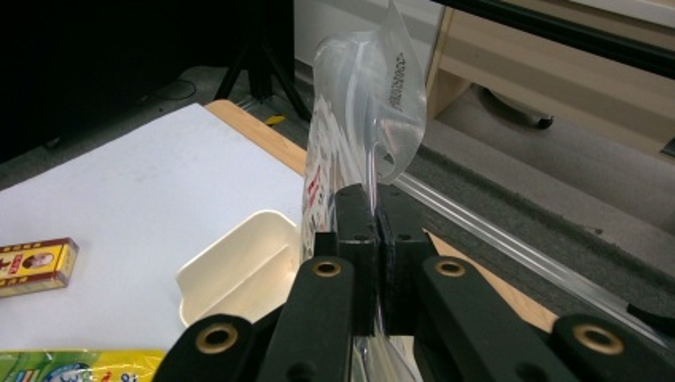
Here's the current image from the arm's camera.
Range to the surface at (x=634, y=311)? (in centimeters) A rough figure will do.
That's 104 cm.

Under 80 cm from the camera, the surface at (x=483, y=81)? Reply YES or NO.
NO

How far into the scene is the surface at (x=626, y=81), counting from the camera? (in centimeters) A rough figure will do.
About 101 cm from the camera.

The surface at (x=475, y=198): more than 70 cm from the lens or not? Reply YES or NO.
YES

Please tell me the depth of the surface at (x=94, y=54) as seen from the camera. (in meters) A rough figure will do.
The camera is 1.31 m from the surface at (x=94, y=54).

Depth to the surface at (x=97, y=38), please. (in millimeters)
Its depth is about 1284 mm.

